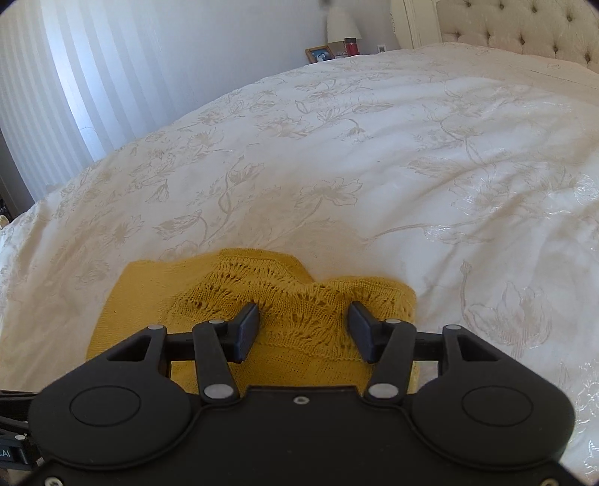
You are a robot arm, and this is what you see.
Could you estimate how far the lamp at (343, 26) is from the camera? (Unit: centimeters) about 123.4 cm
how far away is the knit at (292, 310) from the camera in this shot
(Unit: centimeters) about 12.8 cm
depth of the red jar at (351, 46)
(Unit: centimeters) about 113.2 cm
